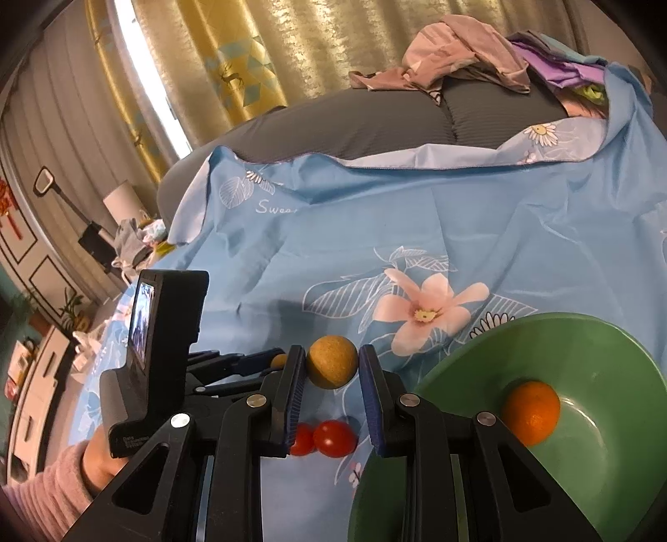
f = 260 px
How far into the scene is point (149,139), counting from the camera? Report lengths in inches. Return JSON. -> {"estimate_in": 30.6}
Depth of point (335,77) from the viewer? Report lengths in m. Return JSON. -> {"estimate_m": 0.671}
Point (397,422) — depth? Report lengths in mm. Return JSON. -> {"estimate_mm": 73}
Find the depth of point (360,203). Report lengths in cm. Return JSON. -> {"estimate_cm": 42.9}
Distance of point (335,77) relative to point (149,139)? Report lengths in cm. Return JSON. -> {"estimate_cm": 82.7}
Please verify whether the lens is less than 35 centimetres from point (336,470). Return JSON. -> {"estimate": true}
